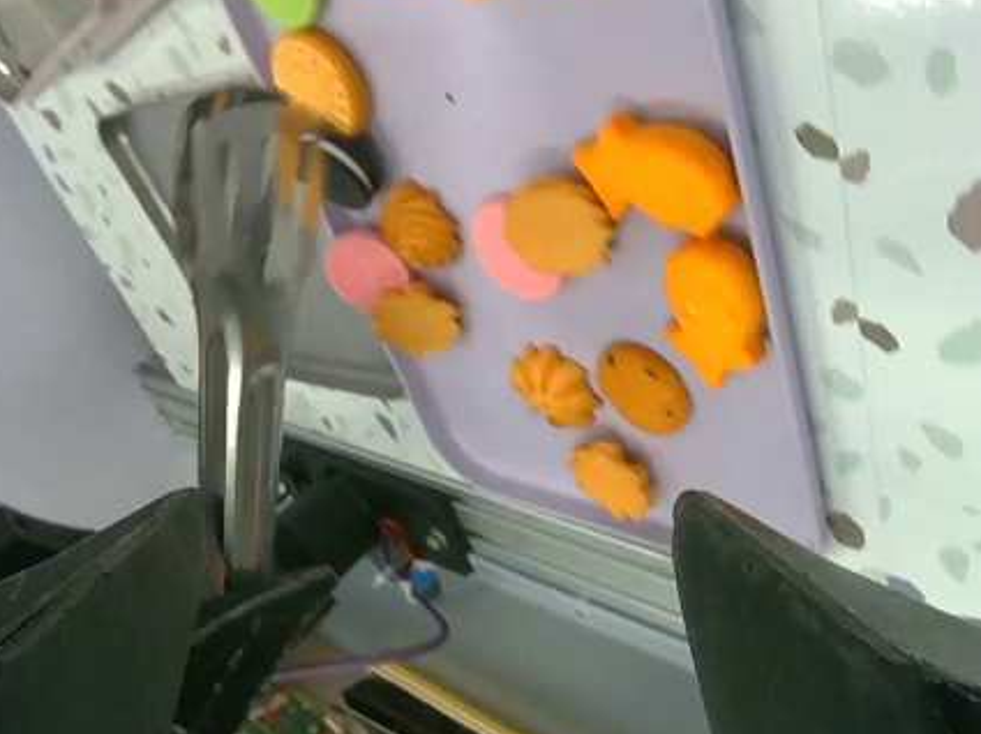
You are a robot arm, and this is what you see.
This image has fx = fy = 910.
<question>Which side of the round chip cookie seen at (x=312, y=65) needs a block so the orange flower cookie seen at (x=552, y=382) can't slide sideways into it, left or right, from the camera's view?</question>
<answer>Right</answer>
<question>Would the round chip cookie seen at (x=312, y=65) survive a crop that discards everything to the left of the gripper?</question>
<answer>No</answer>
